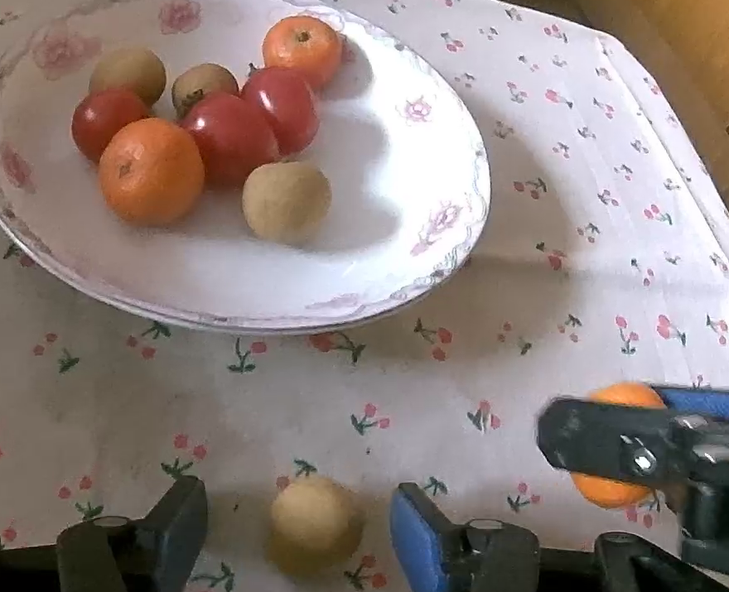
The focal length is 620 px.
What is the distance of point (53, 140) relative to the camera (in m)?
0.199

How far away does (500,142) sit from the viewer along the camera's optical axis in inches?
11.76

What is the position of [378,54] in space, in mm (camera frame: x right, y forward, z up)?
(8, 263, 108)

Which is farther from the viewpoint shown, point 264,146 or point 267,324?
point 264,146

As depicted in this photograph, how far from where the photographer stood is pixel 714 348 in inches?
10.50

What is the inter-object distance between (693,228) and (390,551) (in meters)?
0.251

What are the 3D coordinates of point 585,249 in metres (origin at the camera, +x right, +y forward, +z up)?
(0.102, 0.274, 0.023)

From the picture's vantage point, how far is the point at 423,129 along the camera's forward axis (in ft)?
0.822

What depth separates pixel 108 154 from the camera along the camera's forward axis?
0.182 meters

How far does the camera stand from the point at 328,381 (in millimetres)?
197

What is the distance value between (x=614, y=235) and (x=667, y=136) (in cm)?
13.0

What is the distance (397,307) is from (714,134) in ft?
2.813

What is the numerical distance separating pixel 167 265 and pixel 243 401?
0.166ft

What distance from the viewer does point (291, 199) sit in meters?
0.197

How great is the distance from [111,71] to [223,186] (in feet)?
0.211

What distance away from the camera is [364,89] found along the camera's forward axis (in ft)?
0.868

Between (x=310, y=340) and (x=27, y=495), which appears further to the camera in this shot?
(x=310, y=340)

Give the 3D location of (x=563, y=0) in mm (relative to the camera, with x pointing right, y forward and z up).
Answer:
(420, 1133, 614)

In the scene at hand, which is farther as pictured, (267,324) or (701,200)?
(701,200)

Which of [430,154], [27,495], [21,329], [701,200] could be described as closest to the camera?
[27,495]

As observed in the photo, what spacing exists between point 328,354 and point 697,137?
0.873 metres

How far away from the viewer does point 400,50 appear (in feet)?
0.852

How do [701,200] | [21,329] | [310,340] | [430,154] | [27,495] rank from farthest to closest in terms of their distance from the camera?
[701,200] → [430,154] → [310,340] → [21,329] → [27,495]
